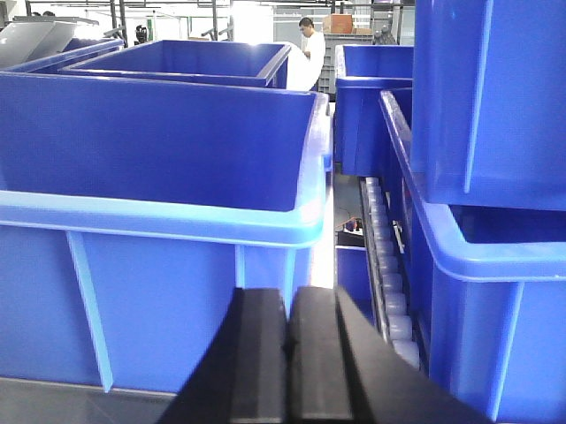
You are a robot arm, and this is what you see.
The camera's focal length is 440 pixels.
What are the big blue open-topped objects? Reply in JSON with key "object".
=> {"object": "plastic bins"}
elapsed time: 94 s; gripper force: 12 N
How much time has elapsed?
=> 94 s
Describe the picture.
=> A dark gripper points toward large blue plastic bins with a row of rollers between them, and a person in a white top stands in the background.
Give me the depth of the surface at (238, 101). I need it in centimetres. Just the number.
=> 54.7
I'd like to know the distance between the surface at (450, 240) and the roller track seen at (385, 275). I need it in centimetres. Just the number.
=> 26.1
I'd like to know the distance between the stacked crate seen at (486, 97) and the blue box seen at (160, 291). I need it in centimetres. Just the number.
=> 23.5
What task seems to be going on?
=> Possibly handling or sorting bins
